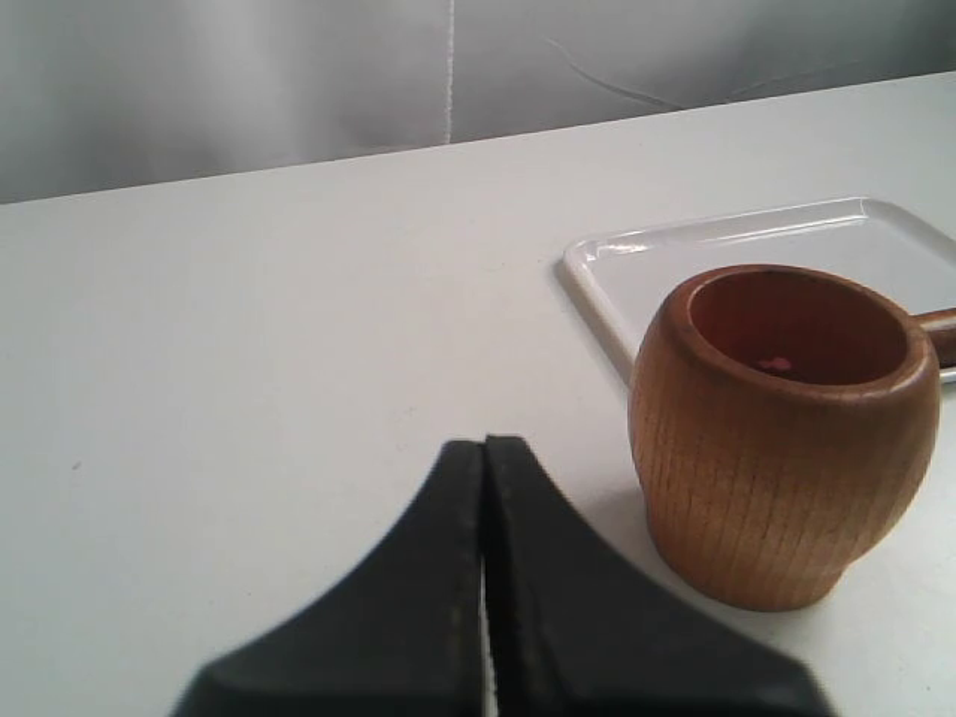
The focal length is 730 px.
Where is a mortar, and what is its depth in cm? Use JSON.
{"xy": [786, 429], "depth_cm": 21.9}
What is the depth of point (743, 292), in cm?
28.1
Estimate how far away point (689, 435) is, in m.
0.24
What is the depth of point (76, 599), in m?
0.34
